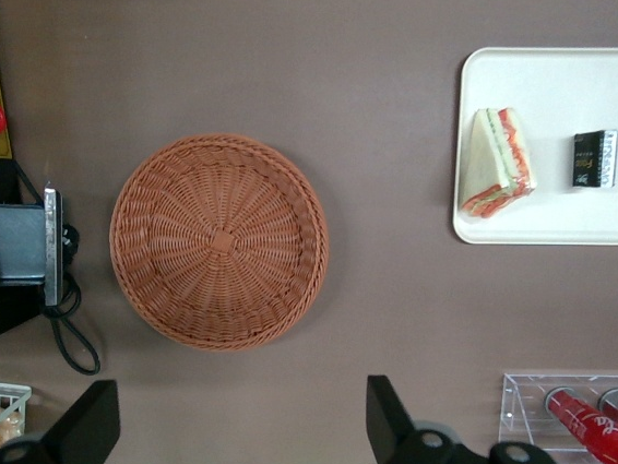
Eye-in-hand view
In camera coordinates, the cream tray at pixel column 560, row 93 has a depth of 23.1 inches.
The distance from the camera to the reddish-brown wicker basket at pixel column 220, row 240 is 23.7 inches.
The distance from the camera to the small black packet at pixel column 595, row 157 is 21.9 inches.
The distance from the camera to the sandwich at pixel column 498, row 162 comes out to 20.4 inches.
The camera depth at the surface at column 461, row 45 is 22.8 inches.
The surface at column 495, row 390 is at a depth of 25.5 inches.
